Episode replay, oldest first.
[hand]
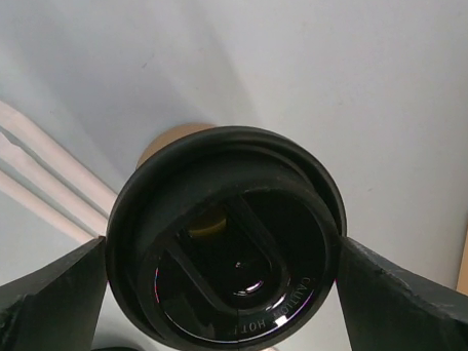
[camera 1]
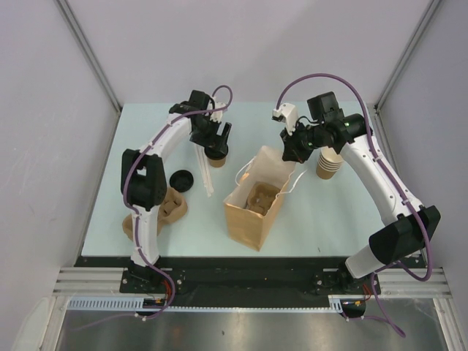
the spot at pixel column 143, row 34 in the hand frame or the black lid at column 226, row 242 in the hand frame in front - the black lid at column 226, row 242 in the hand frame
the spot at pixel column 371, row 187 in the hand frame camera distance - 25.3 centimeters
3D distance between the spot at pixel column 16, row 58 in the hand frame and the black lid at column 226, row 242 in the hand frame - 14.0 centimeters
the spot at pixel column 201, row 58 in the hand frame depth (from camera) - 20.9 centimeters
